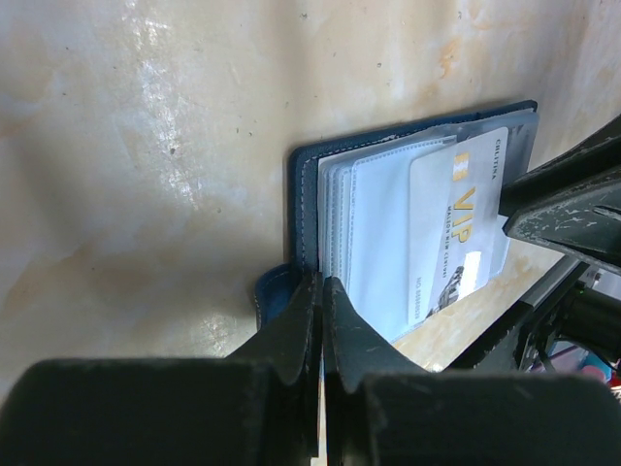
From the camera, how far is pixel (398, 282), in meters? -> 0.17 meters
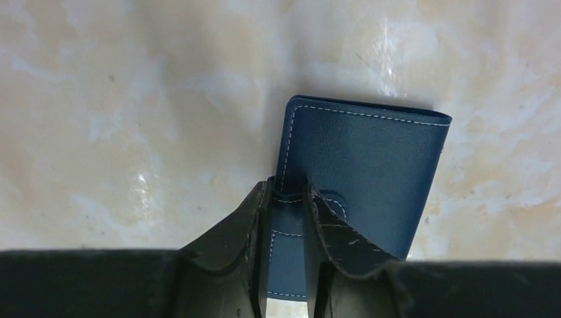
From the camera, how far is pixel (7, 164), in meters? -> 0.15 meters
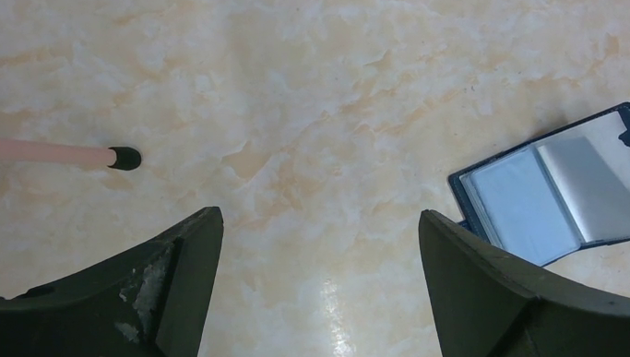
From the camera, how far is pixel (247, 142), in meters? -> 0.35 meters
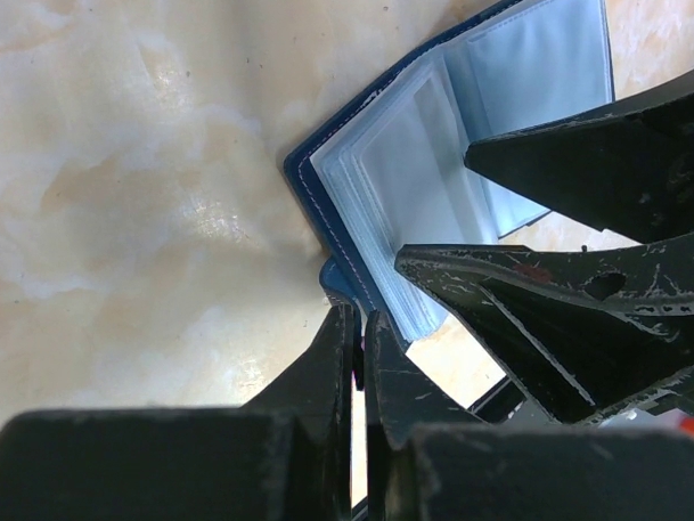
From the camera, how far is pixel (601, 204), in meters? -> 0.18 meters
